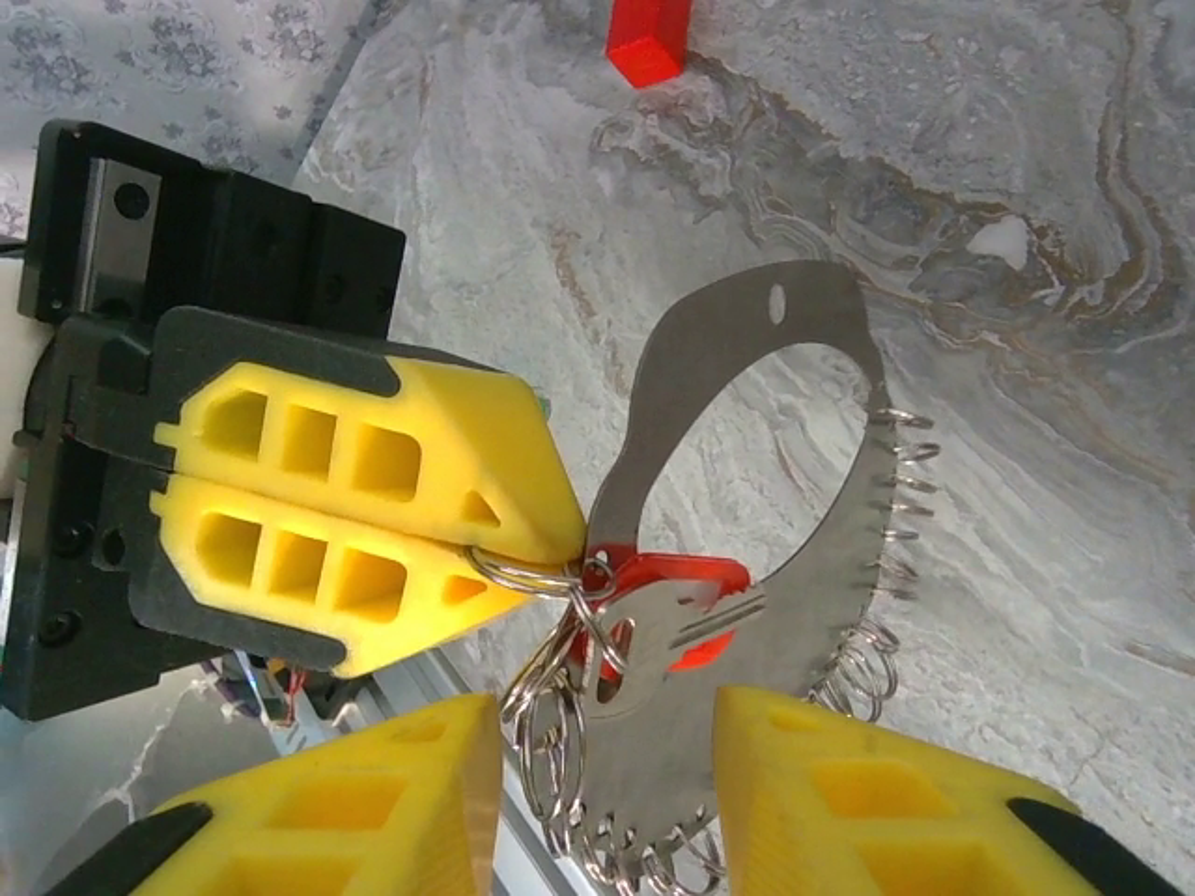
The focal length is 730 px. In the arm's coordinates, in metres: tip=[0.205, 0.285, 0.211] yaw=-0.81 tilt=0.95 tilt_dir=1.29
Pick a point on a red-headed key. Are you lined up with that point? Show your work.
Red-headed key: pixel (682, 570)
Where the gripper would land if it went straight down: (941, 706)
Error right in the picture ≈ -0.003 m
Error up in the picture ≈ 0.025 m
Picture right, in the arm's axes = (cos(yaw), sin(yaw)) = (cos(-0.81), sin(-0.81)) = (0.689, -0.724)
Picture up, in the arm's axes = (-sin(yaw), cos(yaw)) = (0.724, 0.689)
Move = error right × picture right + error up × picture up = -0.003 × (0.689, -0.724) + 0.025 × (0.724, 0.689) = (0.016, 0.019) m
Goal = tip + move = (0.205, 0.285) + (0.016, 0.019) = (0.221, 0.304) m
Length of the move = √(0.016² + 0.019²) = 0.025 m
Lined up (within 0.02 m)? 0.025 ≥ 0.02, so no
